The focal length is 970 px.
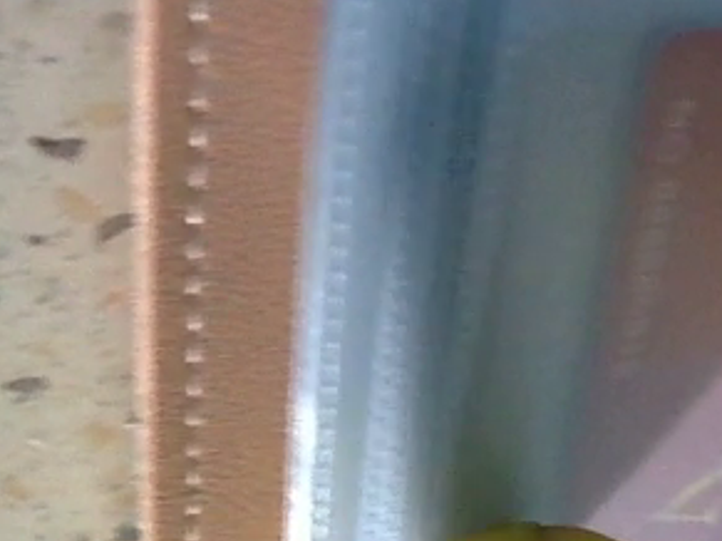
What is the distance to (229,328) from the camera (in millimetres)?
78

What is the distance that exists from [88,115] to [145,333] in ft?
0.06

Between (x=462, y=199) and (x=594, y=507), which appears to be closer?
(x=462, y=199)

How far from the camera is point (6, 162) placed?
70 mm

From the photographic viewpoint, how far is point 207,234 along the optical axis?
0.07 m

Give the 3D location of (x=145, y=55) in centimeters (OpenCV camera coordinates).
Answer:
(-1.4, -1.5, 6.8)

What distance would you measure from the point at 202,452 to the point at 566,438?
0.03m

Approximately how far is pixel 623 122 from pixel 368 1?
0.02 m

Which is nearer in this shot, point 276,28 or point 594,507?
point 276,28

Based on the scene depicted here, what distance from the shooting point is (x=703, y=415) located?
0.10m

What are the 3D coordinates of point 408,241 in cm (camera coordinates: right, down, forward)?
(0.4, -0.2, 7.5)

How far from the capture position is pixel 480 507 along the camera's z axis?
0.289ft

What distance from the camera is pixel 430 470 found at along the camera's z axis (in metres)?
0.09

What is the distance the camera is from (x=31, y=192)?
0.07 meters

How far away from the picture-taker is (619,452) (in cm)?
9.3

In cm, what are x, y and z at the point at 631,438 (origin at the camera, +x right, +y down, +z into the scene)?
(2.7, 1.7, 9.3)

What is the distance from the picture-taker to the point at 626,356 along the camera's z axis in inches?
3.44

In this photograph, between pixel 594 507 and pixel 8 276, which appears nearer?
pixel 8 276

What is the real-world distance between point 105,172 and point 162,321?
0.01m

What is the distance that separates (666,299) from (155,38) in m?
0.05

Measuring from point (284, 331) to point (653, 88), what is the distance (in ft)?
0.12
